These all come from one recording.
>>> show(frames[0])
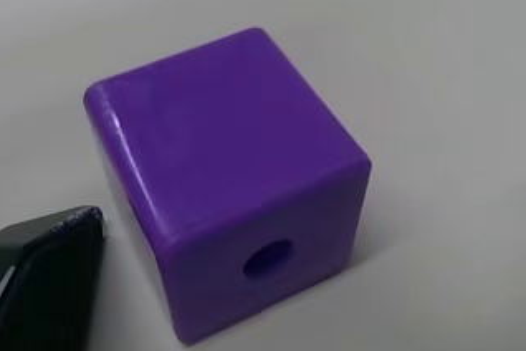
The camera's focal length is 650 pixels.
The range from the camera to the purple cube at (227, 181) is 0.083 meters.
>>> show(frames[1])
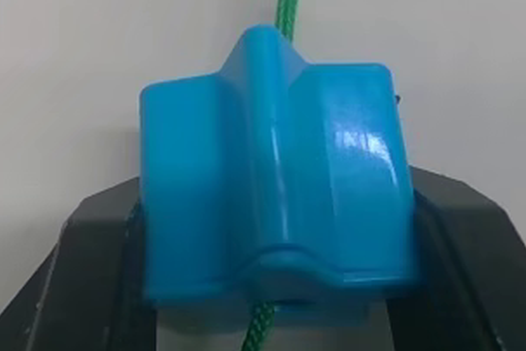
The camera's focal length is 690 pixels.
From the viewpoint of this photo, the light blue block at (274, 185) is 0.075 meters away.
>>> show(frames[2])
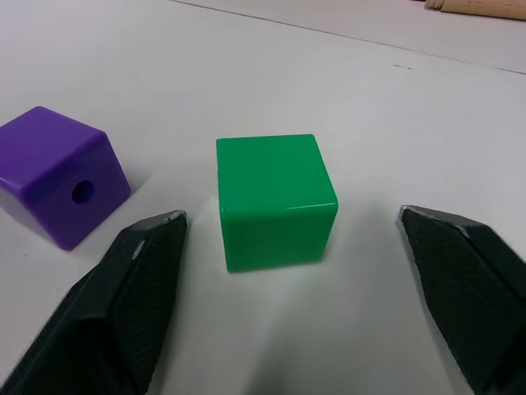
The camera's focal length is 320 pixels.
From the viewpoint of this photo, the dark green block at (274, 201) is 0.080 meters away.
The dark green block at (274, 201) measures 0.030 meters across.
